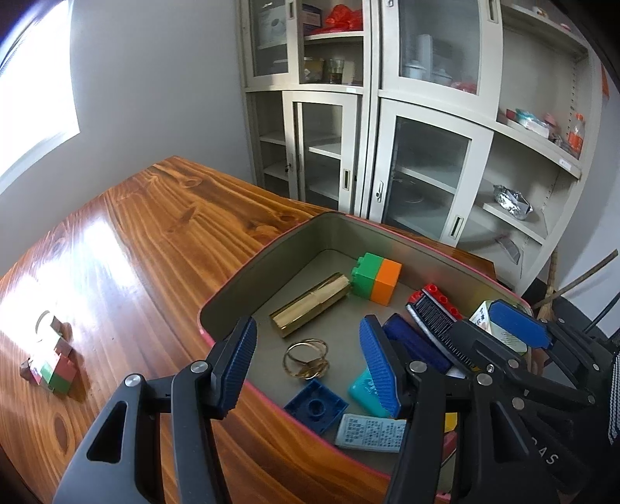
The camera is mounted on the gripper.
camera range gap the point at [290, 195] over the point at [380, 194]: 43cm
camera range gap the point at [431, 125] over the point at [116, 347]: 47cm
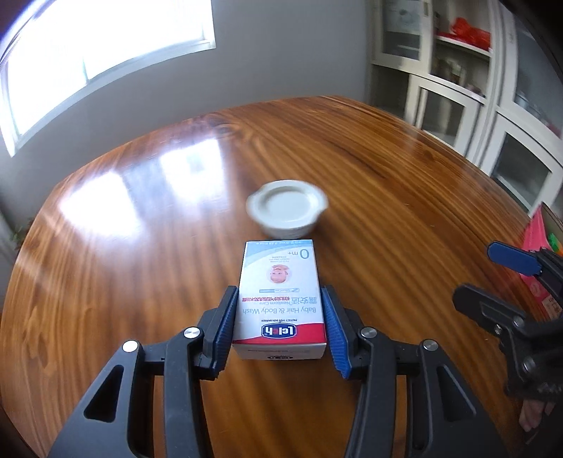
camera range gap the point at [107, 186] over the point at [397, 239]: 11cm
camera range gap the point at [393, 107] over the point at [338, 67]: 26cm
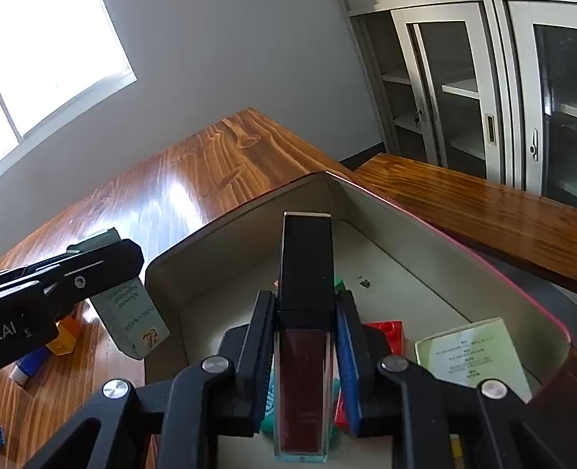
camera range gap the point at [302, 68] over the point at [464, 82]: 33cm
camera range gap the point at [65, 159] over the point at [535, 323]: 111cm
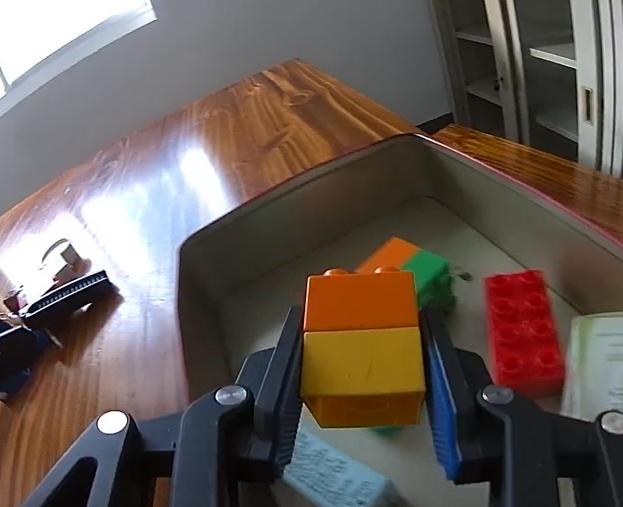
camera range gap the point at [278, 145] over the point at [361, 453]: 30cm
